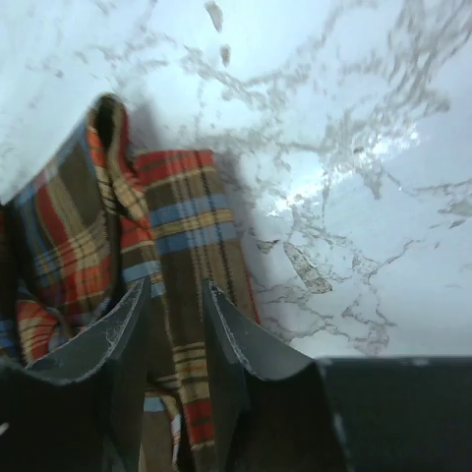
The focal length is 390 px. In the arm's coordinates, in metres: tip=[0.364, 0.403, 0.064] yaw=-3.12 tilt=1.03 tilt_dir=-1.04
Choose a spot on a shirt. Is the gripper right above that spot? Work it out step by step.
Shirt: at (75, 226)
Spot straight below the gripper: (238, 278)
Gap right in the image ~ -0.109 m
Gap up in the image ~ 0.025 m
Image right, in the arm's axes = (cos(yaw), sin(yaw)) = (cos(-3.12), sin(-3.12)) = (-1.000, -0.022)
Image up, in the arm's axes = (-sin(yaw), cos(yaw)) = (0.022, -1.000)
Move = gap right * image right + gap up * image up = -0.109 * (-1.000, -0.022) + 0.025 * (0.022, -1.000) = (0.110, -0.023) m
Goal = tip + move = (0.364, 0.403) + (0.110, -0.023) = (0.474, 0.380) m
Distance to move = sqrt(0.110**2 + (-0.023)**2) = 0.112 m
Lined up (within 0.02 m)? 0.112 >= 0.02, so no
